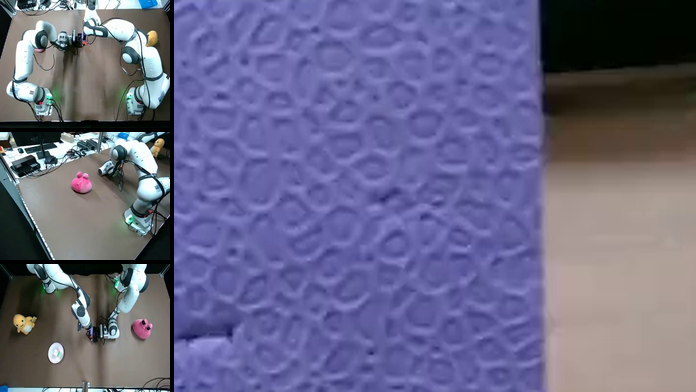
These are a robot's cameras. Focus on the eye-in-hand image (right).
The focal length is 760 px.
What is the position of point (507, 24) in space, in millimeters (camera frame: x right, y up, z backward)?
(8, 19, -88)

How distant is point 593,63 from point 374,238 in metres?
1.323

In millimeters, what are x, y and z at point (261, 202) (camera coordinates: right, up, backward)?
(-21, -1, -92)

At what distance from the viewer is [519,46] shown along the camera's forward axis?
0.089m

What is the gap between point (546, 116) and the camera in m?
0.838

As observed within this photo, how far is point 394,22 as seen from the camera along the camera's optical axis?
0.087m

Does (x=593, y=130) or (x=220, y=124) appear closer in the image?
(x=220, y=124)

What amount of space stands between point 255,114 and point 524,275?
0.038 metres

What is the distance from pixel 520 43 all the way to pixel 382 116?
1.8 cm

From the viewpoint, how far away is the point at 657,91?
3.229 feet

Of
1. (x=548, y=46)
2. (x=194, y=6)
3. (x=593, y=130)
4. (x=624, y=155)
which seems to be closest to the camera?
(x=194, y=6)

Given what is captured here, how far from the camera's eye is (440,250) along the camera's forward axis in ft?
0.305

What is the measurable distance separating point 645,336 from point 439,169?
0.683ft

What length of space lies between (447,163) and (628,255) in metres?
0.293

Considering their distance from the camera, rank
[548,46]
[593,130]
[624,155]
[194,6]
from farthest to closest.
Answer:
[548,46] → [593,130] → [624,155] → [194,6]

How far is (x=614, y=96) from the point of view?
97.0cm

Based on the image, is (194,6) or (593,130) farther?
(593,130)

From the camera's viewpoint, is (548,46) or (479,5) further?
(548,46)

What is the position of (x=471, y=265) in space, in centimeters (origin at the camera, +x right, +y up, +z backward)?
(0.4, -0.9, -9.3)

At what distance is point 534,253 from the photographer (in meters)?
0.093

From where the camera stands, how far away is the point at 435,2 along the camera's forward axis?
87mm

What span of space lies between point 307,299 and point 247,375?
0.013 m

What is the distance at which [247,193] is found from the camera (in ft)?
0.302
